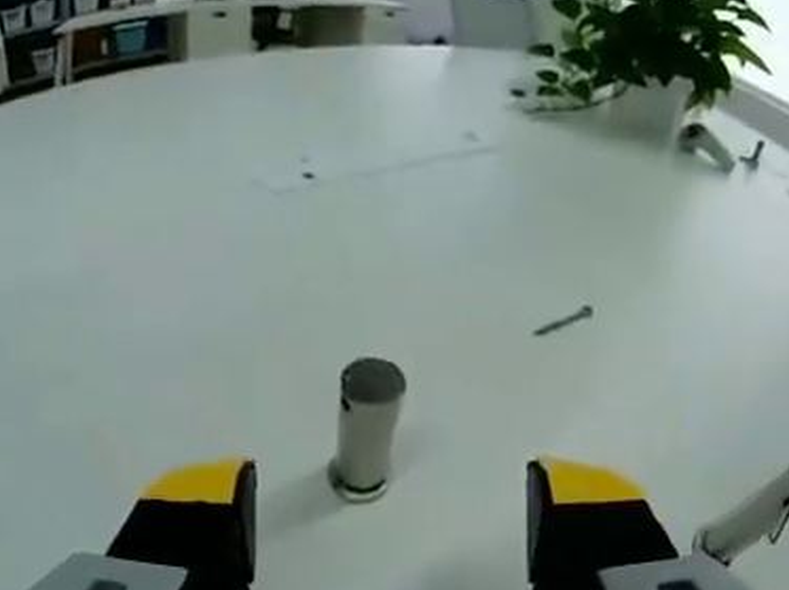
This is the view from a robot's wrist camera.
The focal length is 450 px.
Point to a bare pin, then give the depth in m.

(x=367, y=423), 0.13 meters

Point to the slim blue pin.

Not in frame

